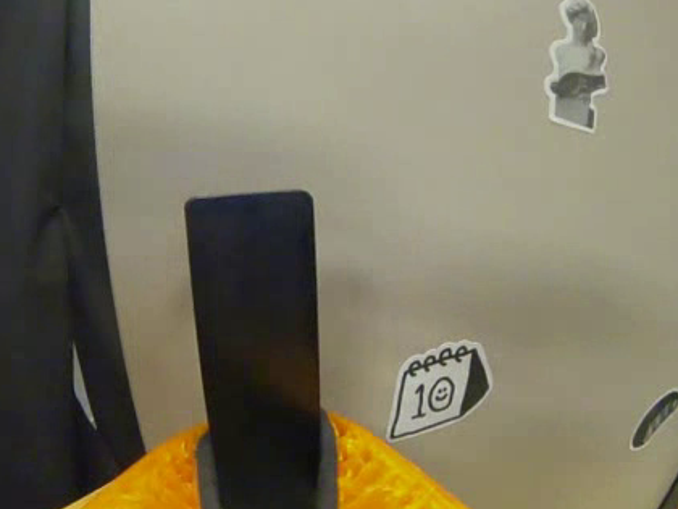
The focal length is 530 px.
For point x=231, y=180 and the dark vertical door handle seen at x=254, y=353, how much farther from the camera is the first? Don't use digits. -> three centimetres
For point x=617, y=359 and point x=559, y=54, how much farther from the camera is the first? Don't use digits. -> four centimetres
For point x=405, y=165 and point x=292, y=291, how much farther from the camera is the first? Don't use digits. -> five centimetres
